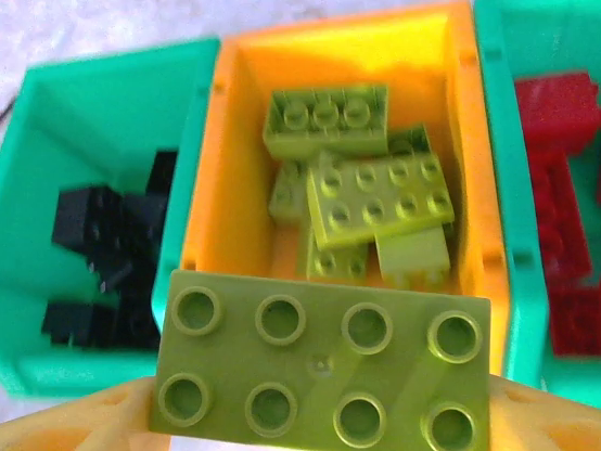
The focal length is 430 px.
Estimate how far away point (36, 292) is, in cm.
22.9
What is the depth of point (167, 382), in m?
0.08
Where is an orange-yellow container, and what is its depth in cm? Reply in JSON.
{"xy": [417, 50], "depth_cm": 20.4}
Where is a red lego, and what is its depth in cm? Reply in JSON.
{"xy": [562, 115], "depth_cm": 20.5}
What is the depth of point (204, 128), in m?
0.20
